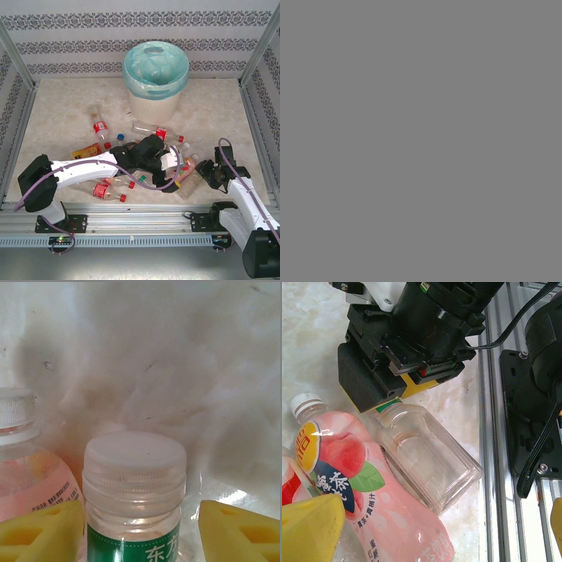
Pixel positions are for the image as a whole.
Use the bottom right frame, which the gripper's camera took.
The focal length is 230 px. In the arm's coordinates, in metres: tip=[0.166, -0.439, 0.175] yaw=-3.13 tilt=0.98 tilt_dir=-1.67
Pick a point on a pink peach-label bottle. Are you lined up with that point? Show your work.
Pink peach-label bottle: at (363, 498)
Going straight down, the gripper lands at: (426, 529)
Error right in the picture ≈ -0.051 m
Error up in the picture ≈ 0.022 m
Picture right, in the arm's axes = (cos(yaw), sin(yaw)) = (cos(-3.13), sin(-3.13)) = (-1.000, -0.012)
Picture up, in the arm's axes = (-sin(yaw), cos(yaw)) = (0.012, -1.000)
Move = error right × picture right + error up × picture up = -0.051 × (-1.000, -0.012) + 0.022 × (0.012, -1.000) = (0.051, -0.021) m
Target = tip + move = (0.166, -0.439) + (0.051, -0.021) = (0.217, -0.460) m
Length of the move = √(0.051² + (-0.021)²) = 0.055 m
Lined up (within 0.02 m)? 0.055 ≥ 0.02, so no
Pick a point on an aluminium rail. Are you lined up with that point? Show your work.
Aluminium rail: at (496, 428)
Going straight down, the gripper lands at: (426, 529)
Error right in the picture ≈ 0.092 m
Error up in the picture ≈ 0.129 m
Picture right, in the arm's axes = (cos(yaw), sin(yaw)) = (cos(-3.13), sin(-3.13)) = (-1.000, -0.012)
Picture up, in the arm's axes = (-sin(yaw), cos(yaw)) = (0.012, -1.000)
Move = error right × picture right + error up × picture up = 0.092 × (-1.000, -0.012) + 0.129 × (0.012, -1.000) = (-0.090, -0.130) m
Target = tip + move = (0.166, -0.439) + (-0.090, -0.130) = (0.076, -0.569) m
Length of the move = √((-0.090)² + (-0.130)²) = 0.158 m
Lined up (within 0.02 m)? 0.158 ≥ 0.02, so no
